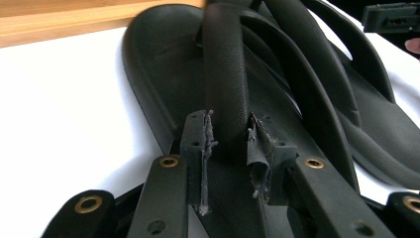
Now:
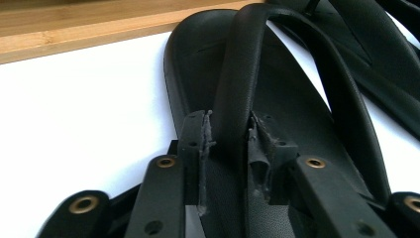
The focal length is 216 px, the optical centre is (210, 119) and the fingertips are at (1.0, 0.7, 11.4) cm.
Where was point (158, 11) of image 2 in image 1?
[80, 6]
